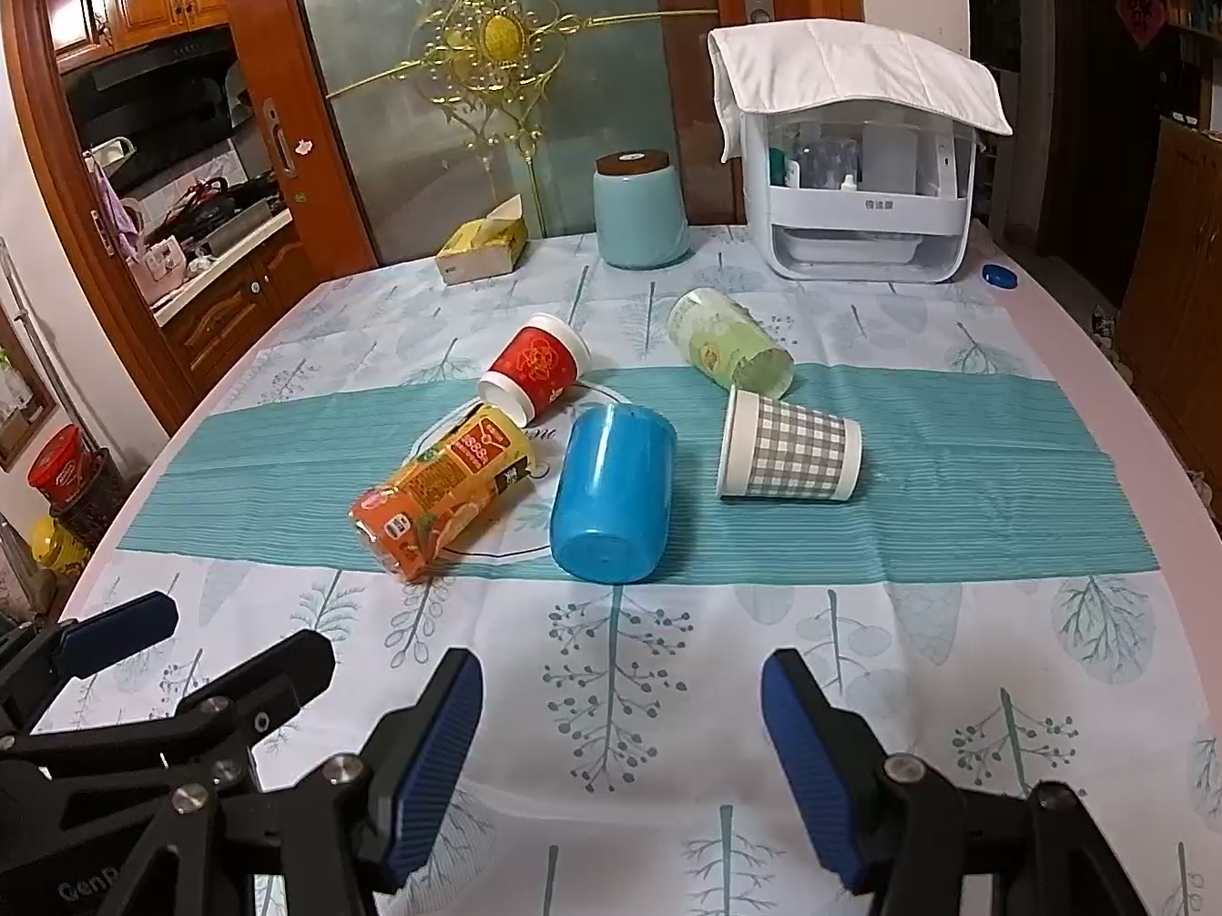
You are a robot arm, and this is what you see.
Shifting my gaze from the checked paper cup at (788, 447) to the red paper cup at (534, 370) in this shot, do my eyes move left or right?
left
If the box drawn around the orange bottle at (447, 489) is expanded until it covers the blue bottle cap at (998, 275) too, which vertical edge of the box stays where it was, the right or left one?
left
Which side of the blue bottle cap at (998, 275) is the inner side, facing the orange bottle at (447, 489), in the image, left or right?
left
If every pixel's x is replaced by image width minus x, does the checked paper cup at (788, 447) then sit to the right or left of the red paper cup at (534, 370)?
left
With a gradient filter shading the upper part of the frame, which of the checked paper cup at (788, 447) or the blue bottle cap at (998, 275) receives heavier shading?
the blue bottle cap
